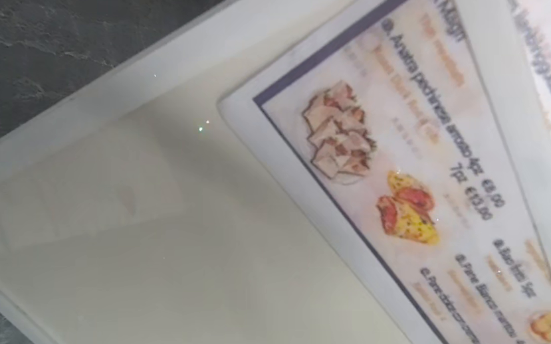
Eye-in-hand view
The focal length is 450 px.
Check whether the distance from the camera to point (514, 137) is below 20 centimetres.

yes

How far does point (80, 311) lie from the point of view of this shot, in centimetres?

17.8

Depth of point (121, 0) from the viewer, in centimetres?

26.3

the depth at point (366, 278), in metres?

0.134

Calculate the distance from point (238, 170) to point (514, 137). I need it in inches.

2.8

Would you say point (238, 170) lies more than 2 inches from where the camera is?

yes

